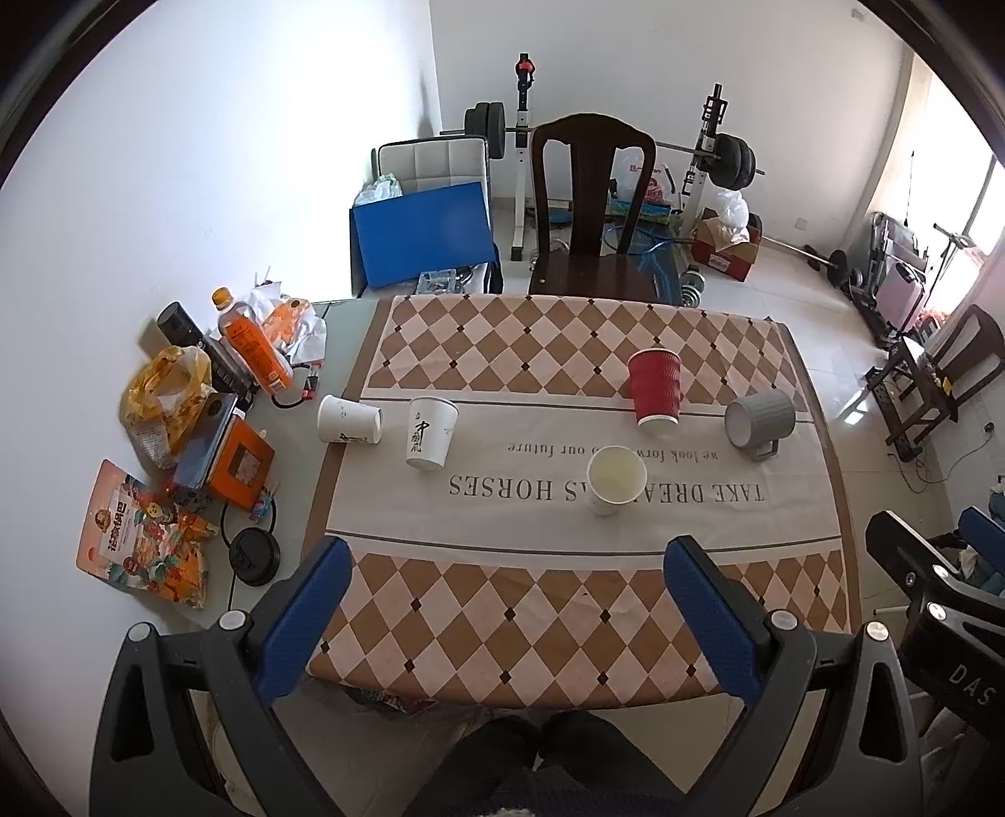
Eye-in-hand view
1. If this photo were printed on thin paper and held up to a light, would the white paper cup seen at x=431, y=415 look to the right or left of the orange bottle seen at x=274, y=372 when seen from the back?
Left
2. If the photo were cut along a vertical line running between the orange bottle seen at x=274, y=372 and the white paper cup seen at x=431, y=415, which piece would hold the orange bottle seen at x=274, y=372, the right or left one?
Left
